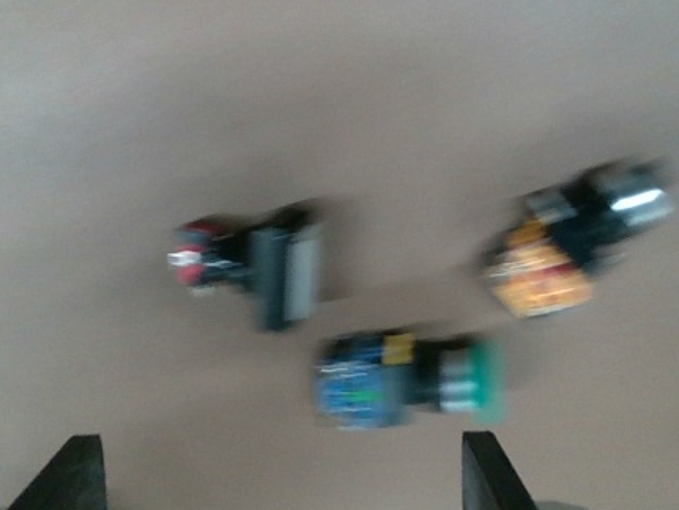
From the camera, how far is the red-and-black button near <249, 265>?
0.270 m.
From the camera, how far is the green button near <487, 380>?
0.273 m.
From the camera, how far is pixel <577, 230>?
0.245 m.
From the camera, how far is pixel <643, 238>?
0.267 m.
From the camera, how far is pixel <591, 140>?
0.254 m.
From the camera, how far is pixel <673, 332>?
0.283 m.
